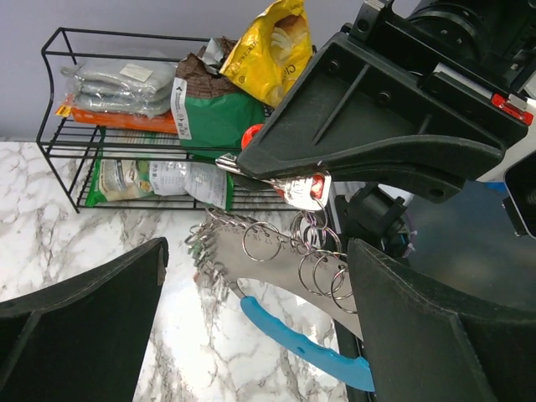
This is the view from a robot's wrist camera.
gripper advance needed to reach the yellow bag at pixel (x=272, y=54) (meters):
0.38
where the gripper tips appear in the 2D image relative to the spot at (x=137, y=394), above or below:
above
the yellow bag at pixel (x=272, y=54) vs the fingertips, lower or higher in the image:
higher
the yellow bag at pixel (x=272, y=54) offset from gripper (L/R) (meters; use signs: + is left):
-0.01
